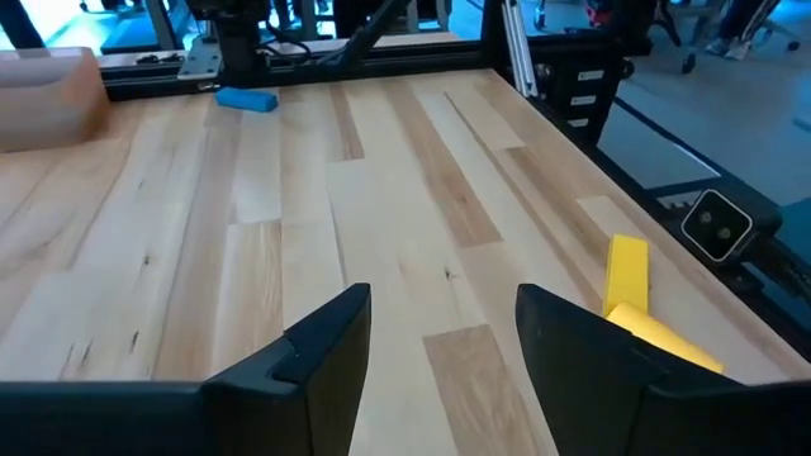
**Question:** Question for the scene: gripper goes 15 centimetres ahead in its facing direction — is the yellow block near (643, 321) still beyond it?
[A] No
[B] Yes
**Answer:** [A]

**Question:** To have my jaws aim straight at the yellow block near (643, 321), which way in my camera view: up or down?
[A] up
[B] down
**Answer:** [B]

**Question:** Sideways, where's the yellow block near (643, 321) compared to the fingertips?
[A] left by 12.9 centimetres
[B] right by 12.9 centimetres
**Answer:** [B]

